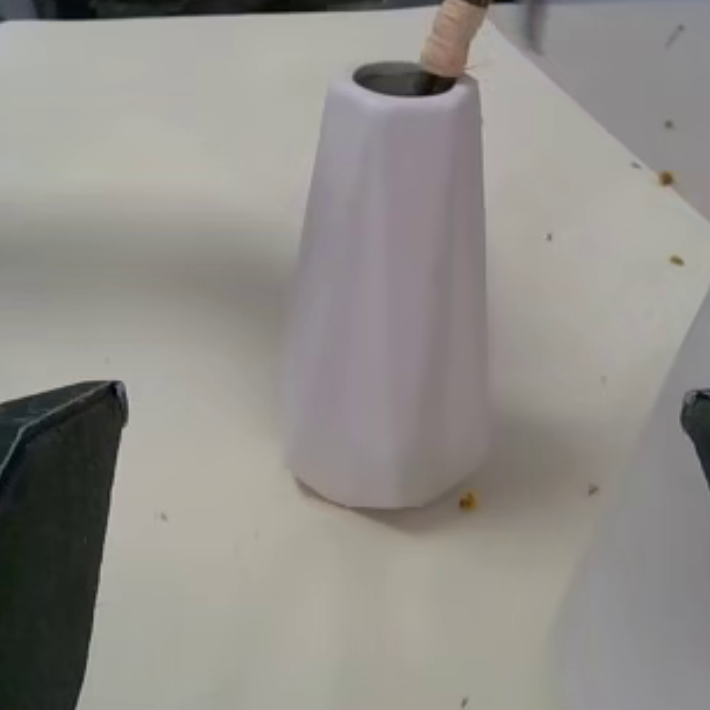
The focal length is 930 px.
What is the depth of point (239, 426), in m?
0.350
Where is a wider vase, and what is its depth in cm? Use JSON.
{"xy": [388, 365], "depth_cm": 28.3}
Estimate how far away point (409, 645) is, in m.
0.276
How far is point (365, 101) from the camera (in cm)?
25.5
